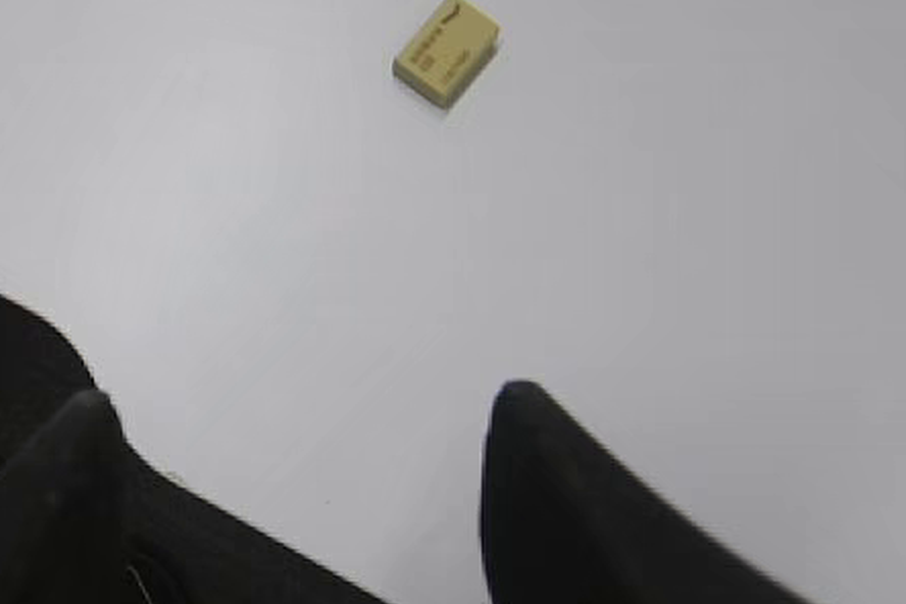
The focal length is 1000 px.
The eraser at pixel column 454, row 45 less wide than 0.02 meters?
No
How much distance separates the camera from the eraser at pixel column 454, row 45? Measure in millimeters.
Its depth is about 330 millimeters.
